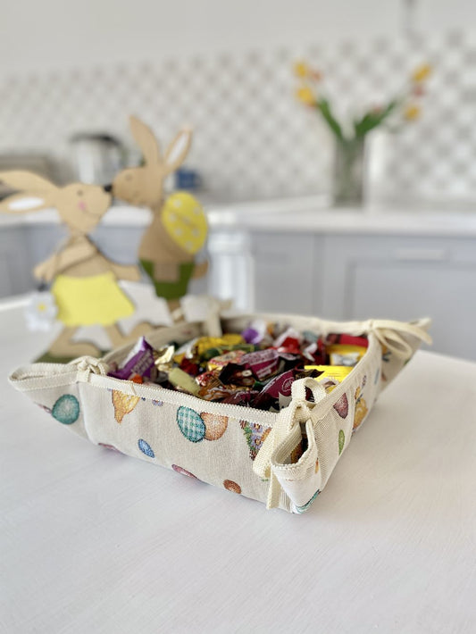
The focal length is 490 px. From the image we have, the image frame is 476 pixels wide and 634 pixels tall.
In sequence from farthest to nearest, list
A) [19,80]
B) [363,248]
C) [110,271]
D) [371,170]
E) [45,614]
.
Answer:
[19,80]
[371,170]
[363,248]
[110,271]
[45,614]

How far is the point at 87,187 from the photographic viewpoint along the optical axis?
773 millimetres

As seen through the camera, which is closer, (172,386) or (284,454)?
(284,454)

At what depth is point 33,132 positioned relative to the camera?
2.91 meters

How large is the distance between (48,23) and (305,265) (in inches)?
80.8

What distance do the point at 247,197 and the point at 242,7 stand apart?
34.5 inches

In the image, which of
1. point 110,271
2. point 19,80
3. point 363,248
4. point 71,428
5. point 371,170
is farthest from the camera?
point 19,80

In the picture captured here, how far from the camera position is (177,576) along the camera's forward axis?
386 mm

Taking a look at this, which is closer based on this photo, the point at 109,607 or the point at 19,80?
the point at 109,607

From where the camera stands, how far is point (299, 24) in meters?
2.29

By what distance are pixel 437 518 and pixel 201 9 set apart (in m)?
2.59

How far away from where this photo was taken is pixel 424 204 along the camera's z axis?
2.12m

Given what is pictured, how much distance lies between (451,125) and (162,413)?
7.24 ft

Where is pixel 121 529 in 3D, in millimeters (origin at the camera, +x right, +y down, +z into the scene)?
(-104, 189, 440)

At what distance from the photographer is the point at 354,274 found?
6.03 ft

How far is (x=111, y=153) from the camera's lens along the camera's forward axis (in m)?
2.42

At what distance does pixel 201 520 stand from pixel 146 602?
0.10 meters

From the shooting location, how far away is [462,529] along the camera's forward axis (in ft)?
1.41

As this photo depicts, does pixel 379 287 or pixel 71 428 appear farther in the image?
pixel 379 287

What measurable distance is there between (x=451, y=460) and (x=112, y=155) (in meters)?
2.28

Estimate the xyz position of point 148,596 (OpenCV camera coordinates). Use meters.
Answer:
(-0.07, 0.21, 0.37)

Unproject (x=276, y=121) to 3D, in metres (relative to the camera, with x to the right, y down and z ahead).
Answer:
(0.19, -0.96, 2.44)

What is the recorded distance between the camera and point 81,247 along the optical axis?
83 cm
